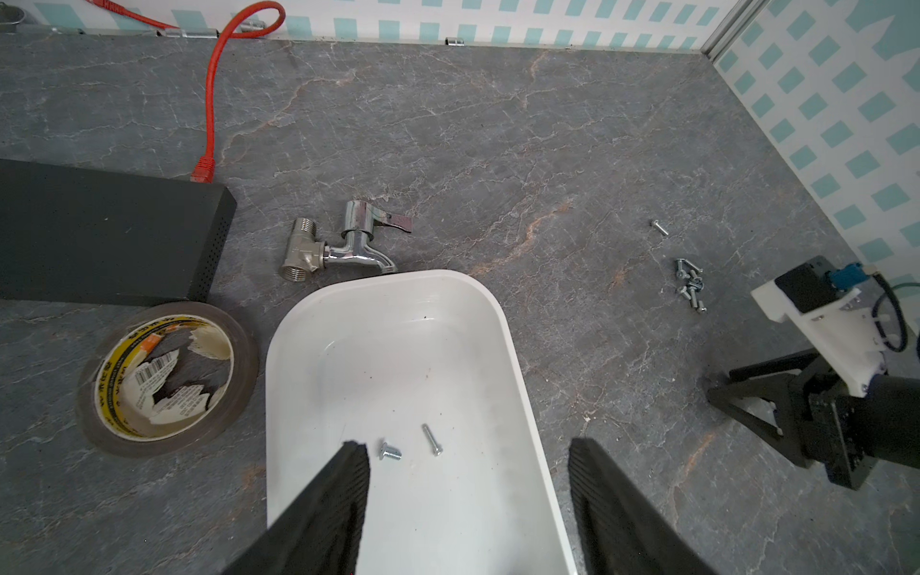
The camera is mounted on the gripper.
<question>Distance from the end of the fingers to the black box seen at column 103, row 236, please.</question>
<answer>0.32 m.</answer>
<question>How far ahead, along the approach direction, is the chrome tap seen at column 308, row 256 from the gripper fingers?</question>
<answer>0.19 m.</answer>
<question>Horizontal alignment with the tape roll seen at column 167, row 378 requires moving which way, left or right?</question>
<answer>Left.</answer>
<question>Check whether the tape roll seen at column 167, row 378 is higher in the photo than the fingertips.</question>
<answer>Yes.</answer>
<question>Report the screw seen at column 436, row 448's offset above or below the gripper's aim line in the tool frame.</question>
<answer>Down 0.14 m.</answer>
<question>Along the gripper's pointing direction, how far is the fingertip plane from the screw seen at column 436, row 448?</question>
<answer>0.11 m.</answer>
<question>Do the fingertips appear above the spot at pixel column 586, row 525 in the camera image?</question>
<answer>Yes.</answer>
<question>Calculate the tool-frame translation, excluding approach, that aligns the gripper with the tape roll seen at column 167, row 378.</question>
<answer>Left 0.22 m / down 0.08 m.</answer>
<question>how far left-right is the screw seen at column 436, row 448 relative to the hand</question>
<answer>Left 0.02 m.</answer>
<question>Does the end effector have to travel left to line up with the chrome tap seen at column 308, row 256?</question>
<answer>Yes.</answer>
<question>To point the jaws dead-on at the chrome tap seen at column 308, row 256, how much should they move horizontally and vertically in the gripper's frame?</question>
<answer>Left 0.13 m / down 0.02 m.</answer>
